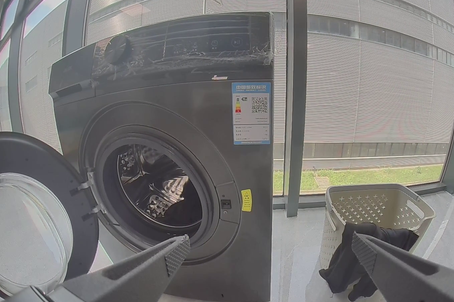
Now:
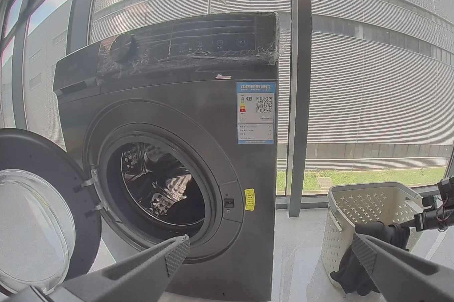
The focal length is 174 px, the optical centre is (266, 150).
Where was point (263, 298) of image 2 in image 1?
[262, 299]
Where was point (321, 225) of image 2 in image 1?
[319, 225]
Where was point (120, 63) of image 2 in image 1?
[115, 65]
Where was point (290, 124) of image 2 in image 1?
[286, 124]
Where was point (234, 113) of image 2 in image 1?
[230, 114]
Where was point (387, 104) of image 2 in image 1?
[383, 103]
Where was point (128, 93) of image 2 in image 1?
[123, 95]
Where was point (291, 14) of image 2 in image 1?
[286, 14]
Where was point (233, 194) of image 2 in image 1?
[230, 195]
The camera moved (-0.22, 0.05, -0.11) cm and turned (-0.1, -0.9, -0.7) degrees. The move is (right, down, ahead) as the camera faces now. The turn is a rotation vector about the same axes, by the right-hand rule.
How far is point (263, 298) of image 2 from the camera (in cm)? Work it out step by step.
Match in image 1: (262, 299)
Lens distortion: too large to triangulate
Depth by eye ≈ 49.7 cm
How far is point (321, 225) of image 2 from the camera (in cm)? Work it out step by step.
Match in image 1: (319, 225)
Lens distortion: too large to triangulate
Depth by eye ≈ 92.2 cm
